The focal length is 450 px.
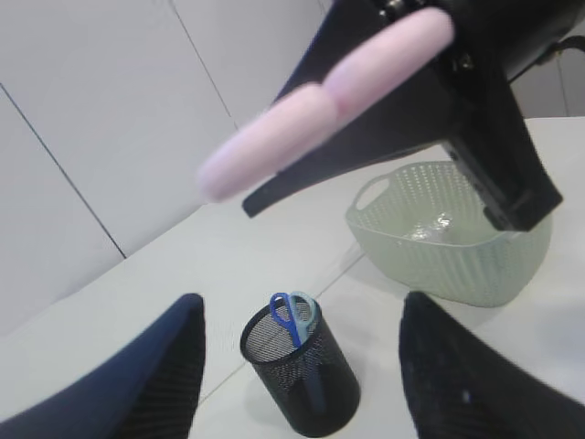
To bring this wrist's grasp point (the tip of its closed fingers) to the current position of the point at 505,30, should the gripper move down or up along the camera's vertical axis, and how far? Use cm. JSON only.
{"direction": "up", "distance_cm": 8.4}

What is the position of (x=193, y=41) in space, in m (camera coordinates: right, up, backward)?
(-0.228, 0.372, -1.034)

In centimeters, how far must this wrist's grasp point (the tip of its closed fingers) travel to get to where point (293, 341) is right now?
32.3

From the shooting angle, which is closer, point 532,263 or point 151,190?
point 532,263

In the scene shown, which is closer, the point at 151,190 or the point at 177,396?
the point at 177,396

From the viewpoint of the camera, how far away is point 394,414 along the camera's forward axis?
1.330 ft

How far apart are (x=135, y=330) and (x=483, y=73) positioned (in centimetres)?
70.8

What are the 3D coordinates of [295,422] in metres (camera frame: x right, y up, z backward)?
(0.002, -0.201, -0.419)

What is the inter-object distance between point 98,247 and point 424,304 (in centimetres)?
99.0

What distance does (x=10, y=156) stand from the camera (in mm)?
865

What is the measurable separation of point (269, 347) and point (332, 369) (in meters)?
0.07

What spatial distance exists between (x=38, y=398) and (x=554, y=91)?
4.568 feet

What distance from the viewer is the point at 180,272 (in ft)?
2.74

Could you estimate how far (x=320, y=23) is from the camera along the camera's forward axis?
4.044 feet

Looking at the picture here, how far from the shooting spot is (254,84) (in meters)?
1.15

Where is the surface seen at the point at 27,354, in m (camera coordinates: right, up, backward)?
(-0.471, -0.267, -0.807)

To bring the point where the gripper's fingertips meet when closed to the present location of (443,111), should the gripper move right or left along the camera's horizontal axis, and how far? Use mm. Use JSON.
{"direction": "right", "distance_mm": 41}

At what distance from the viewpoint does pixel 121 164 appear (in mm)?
985

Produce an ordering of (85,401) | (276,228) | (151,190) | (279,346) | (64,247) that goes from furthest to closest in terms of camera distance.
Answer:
1. (151,190)
2. (64,247)
3. (276,228)
4. (279,346)
5. (85,401)

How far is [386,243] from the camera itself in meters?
0.50

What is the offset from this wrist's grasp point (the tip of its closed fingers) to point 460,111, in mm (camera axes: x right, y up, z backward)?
(46, 59, -11)

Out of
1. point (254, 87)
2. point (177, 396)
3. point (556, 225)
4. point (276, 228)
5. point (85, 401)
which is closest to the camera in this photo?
point (85, 401)

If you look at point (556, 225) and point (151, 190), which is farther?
point (151, 190)

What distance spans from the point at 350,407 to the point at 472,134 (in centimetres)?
35.4

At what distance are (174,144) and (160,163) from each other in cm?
5.4

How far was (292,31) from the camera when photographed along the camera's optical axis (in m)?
1.18

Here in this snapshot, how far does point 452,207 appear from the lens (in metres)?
0.60
